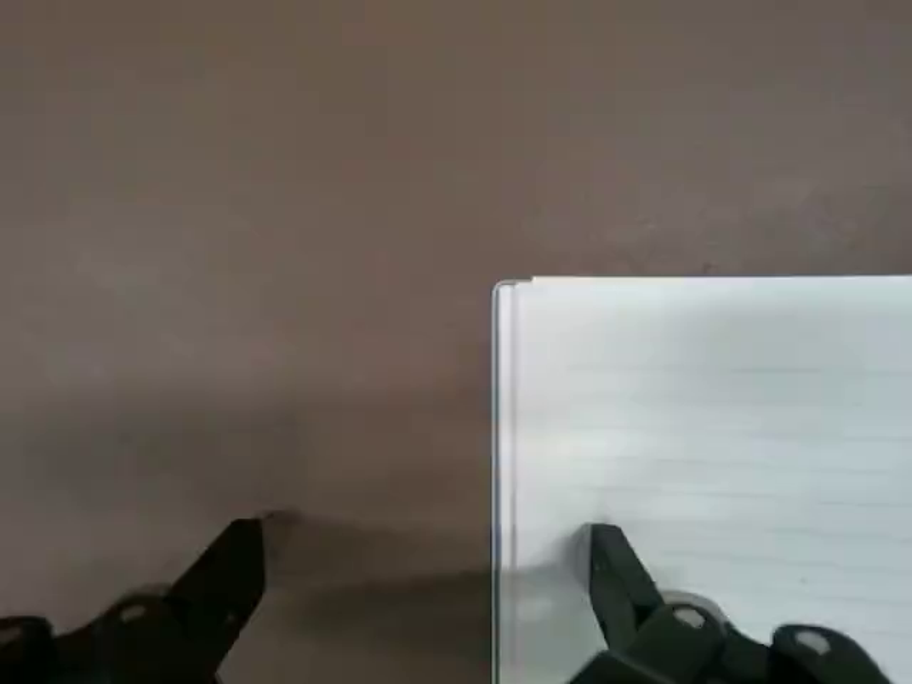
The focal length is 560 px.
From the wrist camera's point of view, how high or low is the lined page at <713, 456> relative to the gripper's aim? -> 2.4 centimetres up
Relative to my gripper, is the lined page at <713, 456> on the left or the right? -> right
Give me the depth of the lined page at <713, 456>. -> 14.5 centimetres
